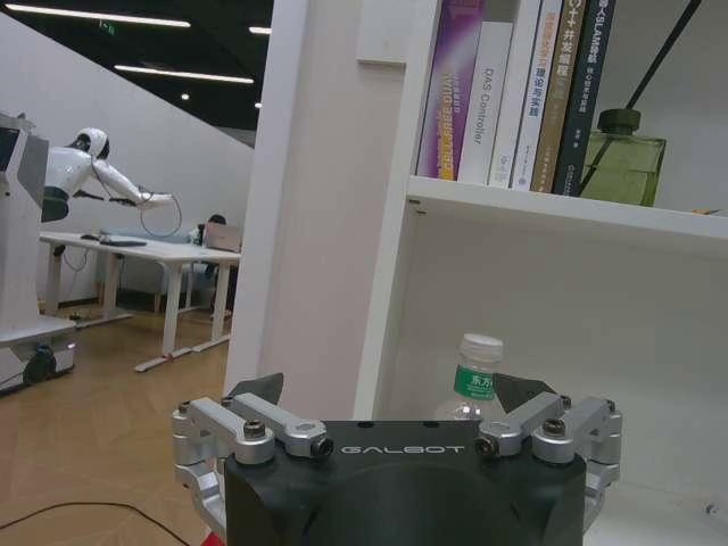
Q: From the camera, how far is the bottle seen at <472, 380>?
[1] 71 centimeters [2] 43 centimeters
A: [2]
Q: Distance of the spot at <557, 61> from the lens?
[1] 21 centimeters [2] 43 centimeters
A: [2]
Q: What's farther from the viewpoint: the spot at <691, 468> or the spot at <31, 238>?
[1] the spot at <691, 468> [2] the spot at <31, 238>
A: [2]
Q: Ranking the spot at <91, 325> and the spot at <694, 515> by distance from the camera, which comes out farther?
[1] the spot at <91, 325> [2] the spot at <694, 515>
A: [1]
Q: how far apart the bottle seen at <472, 380> and the spot at <91, 325>
[1] 373 centimeters [2] 626 centimeters [3] 222 centimeters [4] 1052 centimeters
A: [1]
